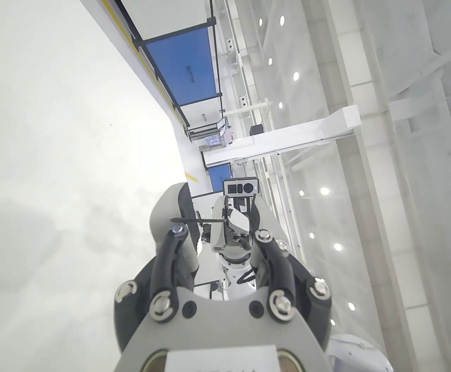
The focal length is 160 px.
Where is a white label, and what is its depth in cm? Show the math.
Pixel: (251, 358)
Edges: (166, 358), (277, 358)
Apparent size = 277 - 166 = 111 px
Physical size ≈ 3.3 cm
Depth = focal length * physical size / apparent size = 160 * 3.3 / 111 = 4.8 cm
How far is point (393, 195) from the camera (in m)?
2.71
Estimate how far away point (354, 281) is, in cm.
348.7
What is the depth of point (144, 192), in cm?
34.4
